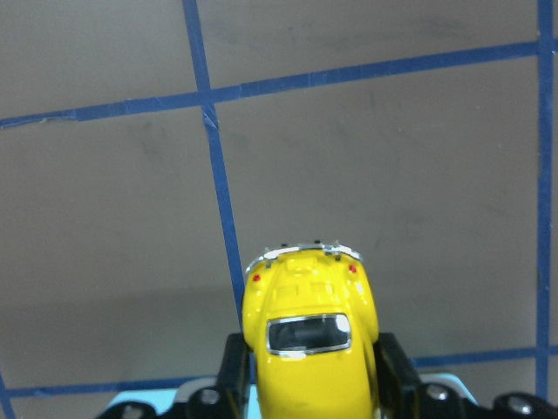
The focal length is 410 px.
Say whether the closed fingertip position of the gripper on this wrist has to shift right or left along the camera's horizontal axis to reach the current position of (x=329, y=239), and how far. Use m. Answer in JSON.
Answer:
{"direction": "right", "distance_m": 0.026}

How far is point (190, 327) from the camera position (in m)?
0.344

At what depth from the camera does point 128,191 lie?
1.051 ft

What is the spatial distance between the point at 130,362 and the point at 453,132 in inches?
12.82

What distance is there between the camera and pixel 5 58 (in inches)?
11.97

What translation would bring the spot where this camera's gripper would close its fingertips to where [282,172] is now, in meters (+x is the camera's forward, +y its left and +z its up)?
(0.147, 0.010, 0.086)

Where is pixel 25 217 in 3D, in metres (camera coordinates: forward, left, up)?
(0.333, 0.210, -0.007)

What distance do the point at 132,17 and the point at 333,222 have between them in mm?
209

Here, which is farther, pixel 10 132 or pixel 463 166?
pixel 10 132

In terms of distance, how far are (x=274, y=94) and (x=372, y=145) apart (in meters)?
0.081

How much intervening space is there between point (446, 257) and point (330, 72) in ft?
0.542

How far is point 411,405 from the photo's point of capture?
108 millimetres

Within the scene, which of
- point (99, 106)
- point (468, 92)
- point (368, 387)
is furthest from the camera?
point (99, 106)

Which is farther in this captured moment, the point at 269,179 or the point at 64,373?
the point at 64,373

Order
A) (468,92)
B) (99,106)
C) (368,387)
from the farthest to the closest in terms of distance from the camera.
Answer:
(99,106), (468,92), (368,387)

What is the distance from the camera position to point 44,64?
0.994 feet

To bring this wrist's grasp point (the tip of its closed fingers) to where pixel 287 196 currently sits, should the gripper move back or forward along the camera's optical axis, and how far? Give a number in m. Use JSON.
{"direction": "forward", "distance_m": 0.151}

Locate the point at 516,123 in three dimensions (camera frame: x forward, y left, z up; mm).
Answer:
(286, -166, 61)

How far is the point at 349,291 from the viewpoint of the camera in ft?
0.439

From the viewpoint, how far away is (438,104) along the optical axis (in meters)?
0.287

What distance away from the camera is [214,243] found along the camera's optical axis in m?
0.325

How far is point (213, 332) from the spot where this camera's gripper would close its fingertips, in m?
0.201

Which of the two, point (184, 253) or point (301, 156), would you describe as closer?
point (301, 156)

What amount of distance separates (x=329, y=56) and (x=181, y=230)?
0.566ft

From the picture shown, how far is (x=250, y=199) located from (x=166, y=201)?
0.067 metres

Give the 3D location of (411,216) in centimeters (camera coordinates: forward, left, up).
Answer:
(30.7, -9.9, -0.6)

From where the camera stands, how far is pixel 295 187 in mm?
309
